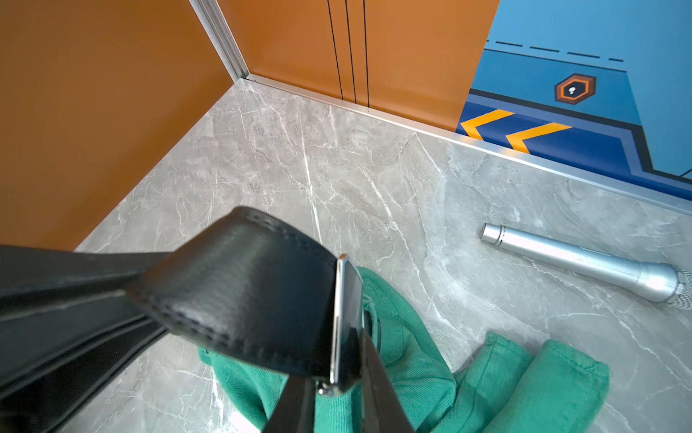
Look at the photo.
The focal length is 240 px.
For the silver microphone, what's the left/right correction for the gripper in cm? Just the number. Count left as positive.

-28.4

What is the depth gap between the gripper fingertips and the silver microphone, along the approach direction only in cm? Just the number.

21.9

